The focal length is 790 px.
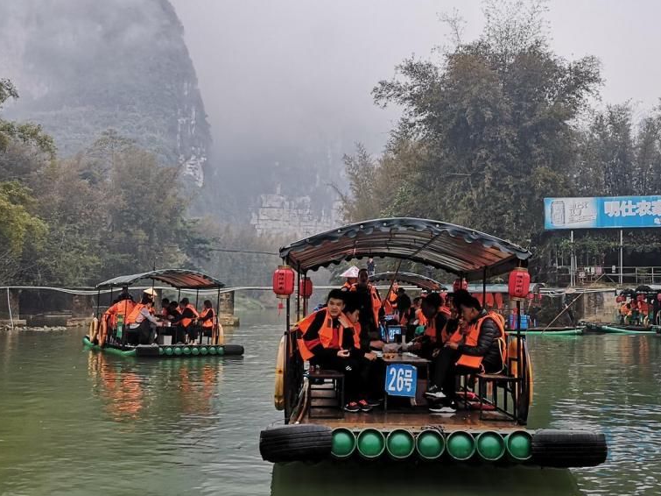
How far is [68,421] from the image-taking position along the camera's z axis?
10409 mm

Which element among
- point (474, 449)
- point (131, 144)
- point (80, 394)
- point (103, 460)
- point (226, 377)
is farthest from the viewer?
point (131, 144)

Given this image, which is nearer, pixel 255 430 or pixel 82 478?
pixel 82 478

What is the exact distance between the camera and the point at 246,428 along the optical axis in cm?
992

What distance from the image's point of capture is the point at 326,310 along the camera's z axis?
7668mm

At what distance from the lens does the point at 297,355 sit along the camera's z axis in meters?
8.64

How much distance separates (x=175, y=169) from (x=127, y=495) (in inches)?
2102

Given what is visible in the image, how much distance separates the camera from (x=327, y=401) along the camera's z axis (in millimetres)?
8501

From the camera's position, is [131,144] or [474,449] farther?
[131,144]

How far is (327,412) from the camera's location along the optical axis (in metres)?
7.88

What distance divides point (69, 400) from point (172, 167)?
48370 mm

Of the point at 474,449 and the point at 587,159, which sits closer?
the point at 474,449

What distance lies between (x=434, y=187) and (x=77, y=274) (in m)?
20.2

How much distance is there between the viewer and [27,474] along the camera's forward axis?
7494 millimetres

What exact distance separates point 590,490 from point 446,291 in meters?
5.11

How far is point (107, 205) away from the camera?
52.5m

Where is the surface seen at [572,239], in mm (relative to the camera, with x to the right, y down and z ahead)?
(11755, -410, 38480)

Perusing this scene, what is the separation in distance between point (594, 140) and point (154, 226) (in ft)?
99.0

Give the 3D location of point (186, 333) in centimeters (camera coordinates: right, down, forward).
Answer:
(-344, 204, 1894)

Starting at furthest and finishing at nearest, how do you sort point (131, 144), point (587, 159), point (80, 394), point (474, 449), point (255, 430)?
1. point (131, 144)
2. point (587, 159)
3. point (80, 394)
4. point (255, 430)
5. point (474, 449)

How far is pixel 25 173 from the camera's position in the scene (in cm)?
4328

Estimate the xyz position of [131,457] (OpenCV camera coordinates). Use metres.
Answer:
(-2.07, 2.18, 8.27)

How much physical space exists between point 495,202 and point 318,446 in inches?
1408
